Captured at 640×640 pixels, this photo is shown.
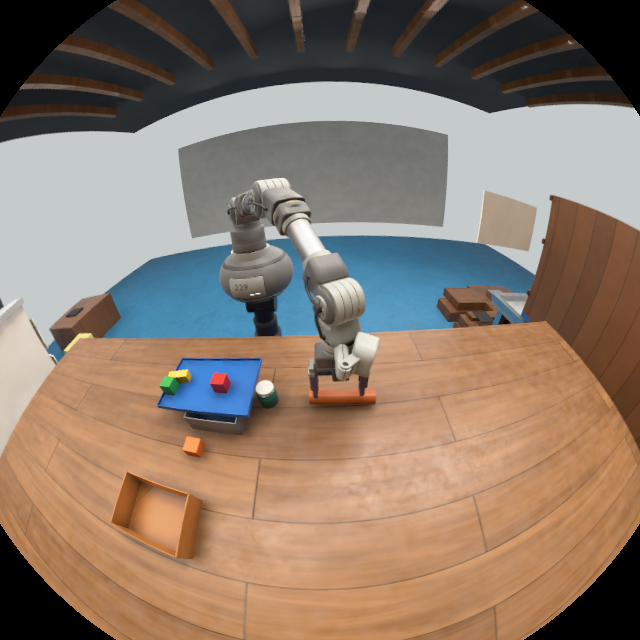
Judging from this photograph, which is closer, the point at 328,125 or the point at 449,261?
the point at 449,261

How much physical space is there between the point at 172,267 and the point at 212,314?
2.96 metres

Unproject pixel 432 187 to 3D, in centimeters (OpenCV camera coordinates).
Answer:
(374.2, -440.8, 608.3)

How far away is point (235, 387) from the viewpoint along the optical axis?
512mm

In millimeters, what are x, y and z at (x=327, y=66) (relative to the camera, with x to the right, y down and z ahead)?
(137, -4639, 2310)

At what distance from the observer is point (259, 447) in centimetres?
44.2

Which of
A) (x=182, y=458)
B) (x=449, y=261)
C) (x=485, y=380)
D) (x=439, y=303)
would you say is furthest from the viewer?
(x=449, y=261)

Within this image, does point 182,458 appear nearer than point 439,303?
Yes

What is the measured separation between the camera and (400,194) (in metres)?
6.32

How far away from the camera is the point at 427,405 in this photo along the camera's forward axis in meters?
0.51

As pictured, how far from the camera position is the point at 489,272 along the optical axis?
343.8 centimetres

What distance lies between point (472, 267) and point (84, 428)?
5.06 m

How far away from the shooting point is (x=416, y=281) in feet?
10.09

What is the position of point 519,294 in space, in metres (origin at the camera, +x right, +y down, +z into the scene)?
(1.633, -0.209, 1.363)

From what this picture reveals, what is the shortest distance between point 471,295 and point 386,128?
6.25 meters

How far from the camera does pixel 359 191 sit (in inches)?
249.02

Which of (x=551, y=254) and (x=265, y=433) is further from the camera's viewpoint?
(x=551, y=254)

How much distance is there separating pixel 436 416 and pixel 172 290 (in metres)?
4.01

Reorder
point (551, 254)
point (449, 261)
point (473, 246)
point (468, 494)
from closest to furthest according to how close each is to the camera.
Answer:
point (468, 494) → point (551, 254) → point (449, 261) → point (473, 246)

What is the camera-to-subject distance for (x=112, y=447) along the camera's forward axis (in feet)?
1.22

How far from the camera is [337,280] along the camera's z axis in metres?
0.38

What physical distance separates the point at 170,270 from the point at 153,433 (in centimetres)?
491.3

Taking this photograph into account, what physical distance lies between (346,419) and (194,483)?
1.256 ft
